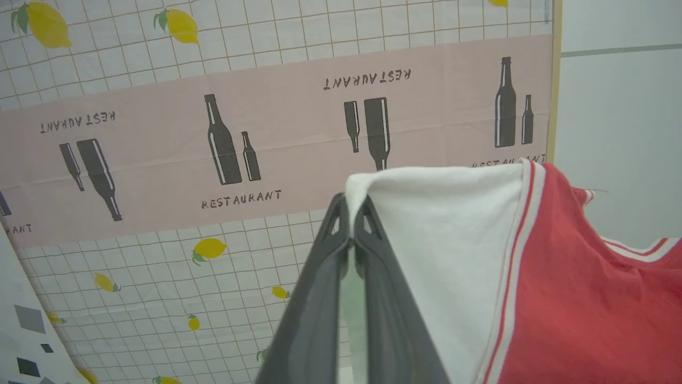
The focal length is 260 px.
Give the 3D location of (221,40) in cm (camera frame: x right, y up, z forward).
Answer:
(-19.1, 22.9, 41.3)

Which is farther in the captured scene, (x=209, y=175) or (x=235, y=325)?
(x=235, y=325)

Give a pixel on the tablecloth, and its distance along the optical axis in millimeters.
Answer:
(298, 144), 472 millimeters

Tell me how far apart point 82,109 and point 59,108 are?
0.134ft

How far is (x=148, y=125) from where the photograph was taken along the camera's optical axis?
0.439 m

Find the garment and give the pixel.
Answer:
(559,298)

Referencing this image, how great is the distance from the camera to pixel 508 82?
0.473 meters

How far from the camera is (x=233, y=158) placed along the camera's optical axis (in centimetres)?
47.0

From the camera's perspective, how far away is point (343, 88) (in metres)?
0.454

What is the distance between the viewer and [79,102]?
0.418 m

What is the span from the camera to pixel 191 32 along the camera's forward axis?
15.88 inches

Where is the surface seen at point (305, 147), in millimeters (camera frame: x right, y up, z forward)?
(-64, 65, 475)

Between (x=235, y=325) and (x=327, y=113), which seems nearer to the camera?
(x=327, y=113)

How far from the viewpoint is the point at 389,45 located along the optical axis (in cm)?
44.3

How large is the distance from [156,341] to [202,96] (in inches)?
22.36

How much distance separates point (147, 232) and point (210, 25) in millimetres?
401

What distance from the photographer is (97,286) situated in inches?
20.71

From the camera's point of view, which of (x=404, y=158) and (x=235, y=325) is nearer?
(x=404, y=158)

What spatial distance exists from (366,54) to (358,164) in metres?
0.193
